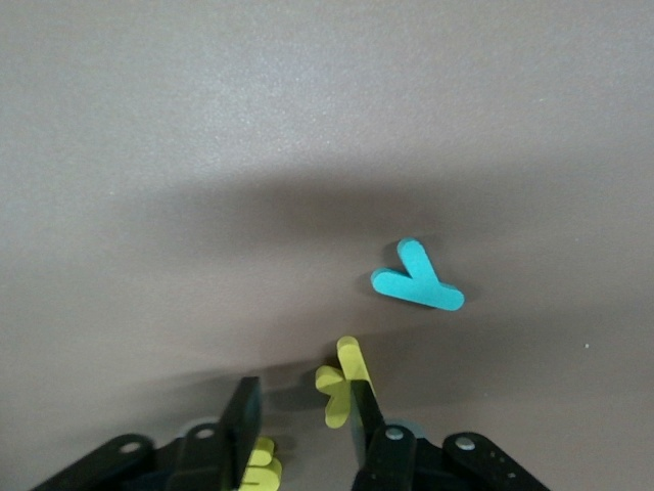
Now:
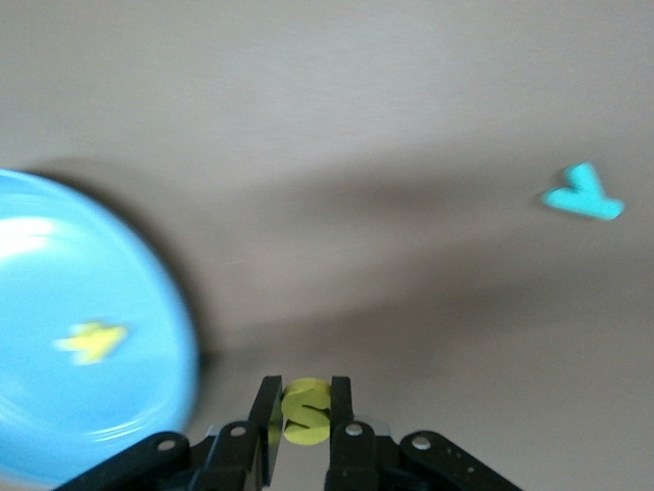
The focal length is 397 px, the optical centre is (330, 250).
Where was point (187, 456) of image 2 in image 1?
on the gripper
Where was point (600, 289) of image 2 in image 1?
[443, 394]
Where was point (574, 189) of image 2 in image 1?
[404, 271]
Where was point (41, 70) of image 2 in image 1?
out of view
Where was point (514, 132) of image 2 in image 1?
[328, 194]
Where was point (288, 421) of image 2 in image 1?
moved
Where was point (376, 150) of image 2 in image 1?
[147, 207]
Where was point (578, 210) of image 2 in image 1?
[409, 298]
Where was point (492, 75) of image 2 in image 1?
[295, 118]
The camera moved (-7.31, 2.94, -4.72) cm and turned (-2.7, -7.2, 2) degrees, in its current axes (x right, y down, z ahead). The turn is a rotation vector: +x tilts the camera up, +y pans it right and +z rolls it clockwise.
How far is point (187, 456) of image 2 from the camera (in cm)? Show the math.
In image 1: it moves with the camera, so can't triangulate
Depth ≈ 11.0 cm
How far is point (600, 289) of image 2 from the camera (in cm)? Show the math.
In image 1: (443, 394)
Lens distortion: small
Corrected for the turn = (443, 394) rotated by (2.7, 7.2, -2) degrees = (502, 374)
Parallax in x = 502 - 600 = -98 px
Pixels from centre = 502 - 330 = 172 px
Depth = (focal length × move right - pixels from centre × move ahead) / parallax = (397 × (-7.31) - 172 × (-4.72)) / (-98) = (-2902.07 - (-811.84)) / (-98) = -2090.23 / (-98) = 21.3 cm
